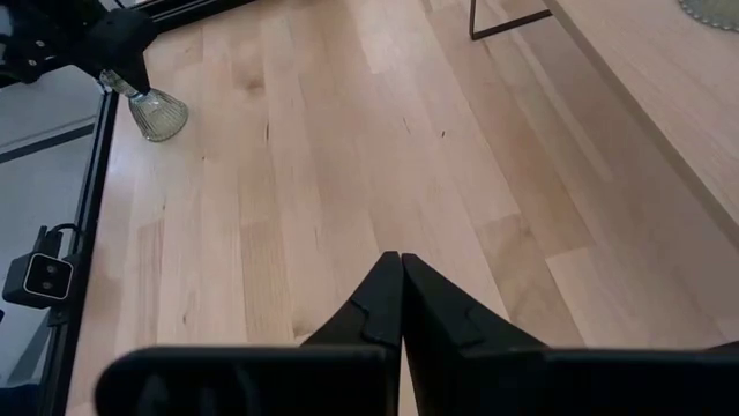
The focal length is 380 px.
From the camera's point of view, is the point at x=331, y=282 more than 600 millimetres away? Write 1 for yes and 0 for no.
0
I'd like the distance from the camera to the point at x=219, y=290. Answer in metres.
About 0.380 metres
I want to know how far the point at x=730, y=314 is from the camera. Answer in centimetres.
About 28.1 centimetres
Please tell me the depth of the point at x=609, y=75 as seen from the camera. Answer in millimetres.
About 237 millimetres
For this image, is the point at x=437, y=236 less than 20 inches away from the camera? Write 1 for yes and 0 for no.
1
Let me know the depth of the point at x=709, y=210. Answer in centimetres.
About 19.0 centimetres
